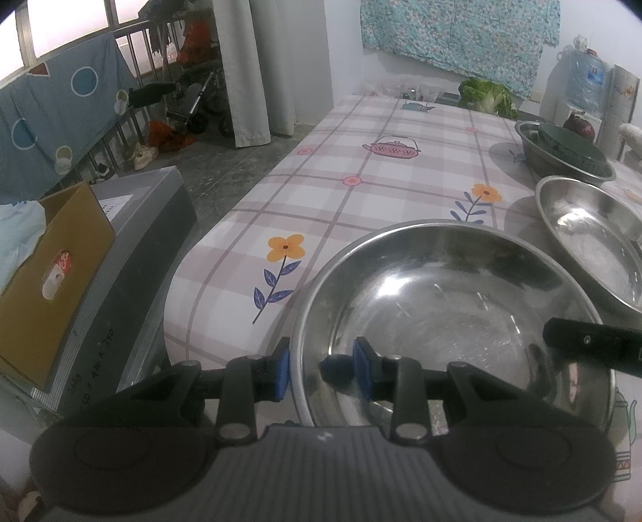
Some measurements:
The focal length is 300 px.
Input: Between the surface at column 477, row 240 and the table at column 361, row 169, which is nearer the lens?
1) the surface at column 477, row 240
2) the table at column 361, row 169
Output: 1) the surface at column 477, row 240
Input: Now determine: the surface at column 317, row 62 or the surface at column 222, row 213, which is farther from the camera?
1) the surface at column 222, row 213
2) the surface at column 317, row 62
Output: 2) the surface at column 317, row 62
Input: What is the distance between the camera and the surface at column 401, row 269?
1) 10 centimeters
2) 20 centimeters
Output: 2) 20 centimeters
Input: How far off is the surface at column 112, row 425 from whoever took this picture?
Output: 5 centimeters
